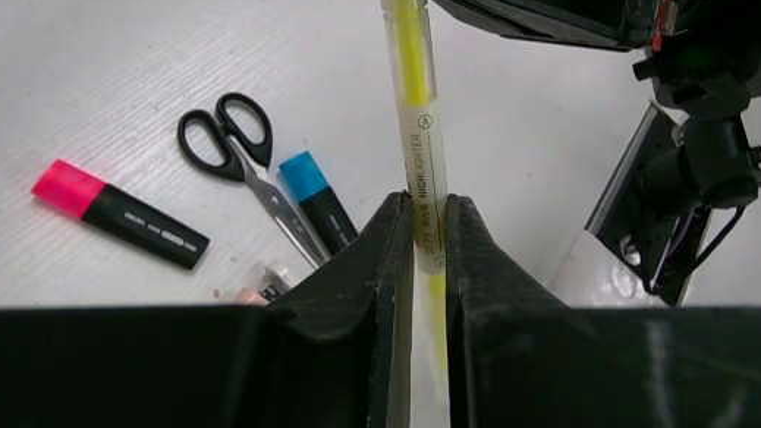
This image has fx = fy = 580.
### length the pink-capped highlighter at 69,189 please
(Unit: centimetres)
around 10.4 centimetres

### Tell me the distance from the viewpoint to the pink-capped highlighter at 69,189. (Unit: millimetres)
around 345 millimetres

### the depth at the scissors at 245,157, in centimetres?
around 41.5 centimetres

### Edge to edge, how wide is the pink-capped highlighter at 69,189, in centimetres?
around 2.4 centimetres

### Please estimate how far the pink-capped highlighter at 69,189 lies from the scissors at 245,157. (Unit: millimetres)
around 109 millimetres

